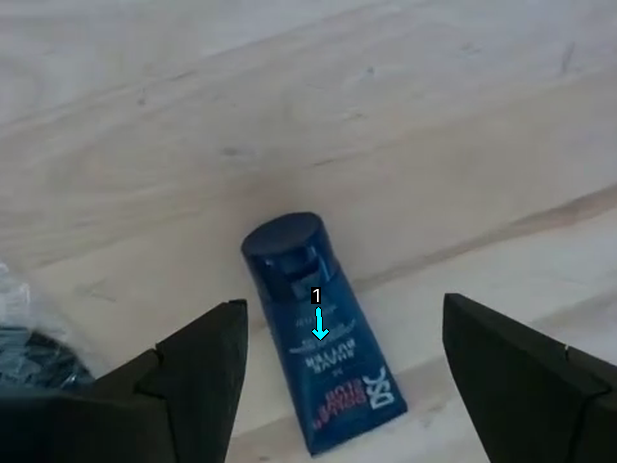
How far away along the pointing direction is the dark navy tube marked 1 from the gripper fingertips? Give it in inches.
1.2
